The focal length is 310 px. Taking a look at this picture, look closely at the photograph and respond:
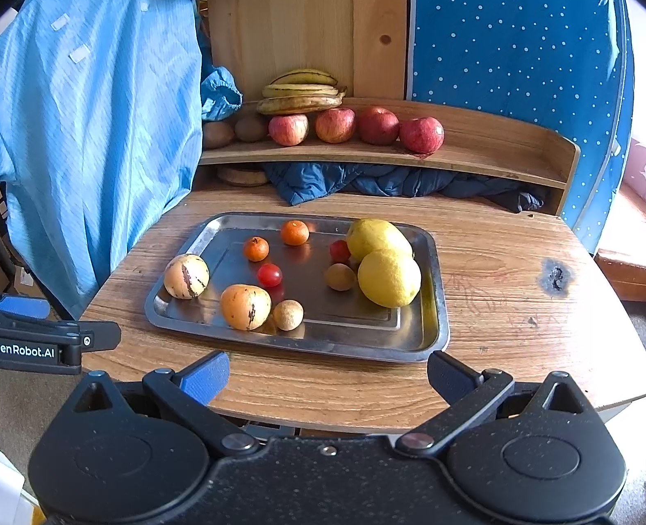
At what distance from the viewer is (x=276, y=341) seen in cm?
24.7

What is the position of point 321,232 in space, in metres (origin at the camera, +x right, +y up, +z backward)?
(-0.002, 0.039, -0.390)

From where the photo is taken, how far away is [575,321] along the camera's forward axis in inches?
10.08

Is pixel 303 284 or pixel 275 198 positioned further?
pixel 275 198

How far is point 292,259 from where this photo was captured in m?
0.353

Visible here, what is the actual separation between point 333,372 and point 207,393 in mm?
154

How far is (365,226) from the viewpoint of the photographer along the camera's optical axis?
310 mm

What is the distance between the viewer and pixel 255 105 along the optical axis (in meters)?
0.478

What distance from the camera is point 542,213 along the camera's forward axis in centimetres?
43.2

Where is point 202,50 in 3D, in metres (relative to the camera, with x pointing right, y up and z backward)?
(-0.226, 0.401, -0.442)

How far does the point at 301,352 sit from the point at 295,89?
0.396 metres

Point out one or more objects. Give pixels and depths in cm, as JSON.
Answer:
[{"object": "dark blue cloth", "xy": [386, 183], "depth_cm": 45.9}, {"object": "pale striped melon", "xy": [186, 276], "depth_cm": 28.3}, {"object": "orange fruit", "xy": [244, 306], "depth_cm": 24.6}, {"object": "steel tray", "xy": [427, 341], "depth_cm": 25.3}, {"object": "wooden shelf", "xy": [488, 157], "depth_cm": 44.2}]

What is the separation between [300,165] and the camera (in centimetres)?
45.4

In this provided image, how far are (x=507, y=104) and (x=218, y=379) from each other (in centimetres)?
60.0

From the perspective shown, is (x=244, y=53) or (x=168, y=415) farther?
(x=244, y=53)

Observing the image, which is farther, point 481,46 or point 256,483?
point 481,46

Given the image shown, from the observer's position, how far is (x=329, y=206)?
0.445m

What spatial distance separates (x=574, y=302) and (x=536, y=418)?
342 mm
